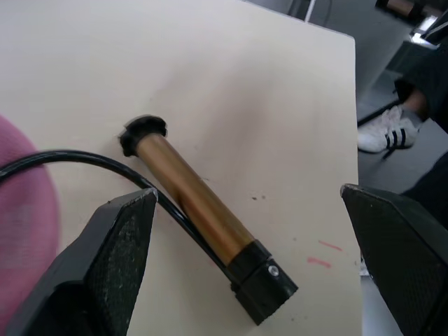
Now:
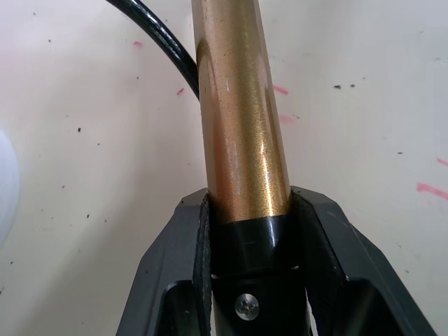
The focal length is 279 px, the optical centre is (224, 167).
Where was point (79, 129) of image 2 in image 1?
hidden
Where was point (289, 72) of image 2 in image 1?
[220, 190]
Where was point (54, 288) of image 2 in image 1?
out of view
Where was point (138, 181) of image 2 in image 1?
hidden
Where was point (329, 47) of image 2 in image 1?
[244, 173]
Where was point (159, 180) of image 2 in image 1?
hidden
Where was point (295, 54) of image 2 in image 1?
[224, 178]
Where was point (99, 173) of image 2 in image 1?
hidden
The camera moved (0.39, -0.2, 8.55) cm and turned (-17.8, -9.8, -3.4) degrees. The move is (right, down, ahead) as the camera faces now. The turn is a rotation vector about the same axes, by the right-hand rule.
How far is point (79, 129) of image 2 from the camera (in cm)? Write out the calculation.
Same point in image 1: hidden, so can't triangulate
Depth by eye ~ 13.6 cm
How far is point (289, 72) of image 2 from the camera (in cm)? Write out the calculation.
Same point in image 1: (220, 190)
Lens distortion: small
With the camera's turn undone = (220, 190) rotated by (17.8, 9.8, 3.4) degrees = (270, 103)
Disparity in y = 103 - 72 = 31 px
Pixels from centre = 103 - 167 = -64 px
Depth = (focal length * move down - pixels from centre * move ahead) / disparity = (279 * (-0.2) - (-64) * 8.55) / 31 = (-55.8 - (-547.2)) / 31 = 491.4 / 31 = 15.9 cm
